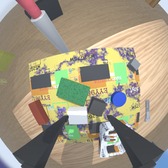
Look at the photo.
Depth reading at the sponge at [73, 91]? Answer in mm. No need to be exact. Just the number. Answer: 223
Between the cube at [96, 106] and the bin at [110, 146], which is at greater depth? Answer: bin
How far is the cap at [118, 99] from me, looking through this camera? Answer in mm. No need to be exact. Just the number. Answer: 231
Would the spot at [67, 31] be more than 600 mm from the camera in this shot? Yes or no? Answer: yes
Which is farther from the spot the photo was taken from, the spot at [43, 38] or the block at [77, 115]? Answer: spot at [43, 38]
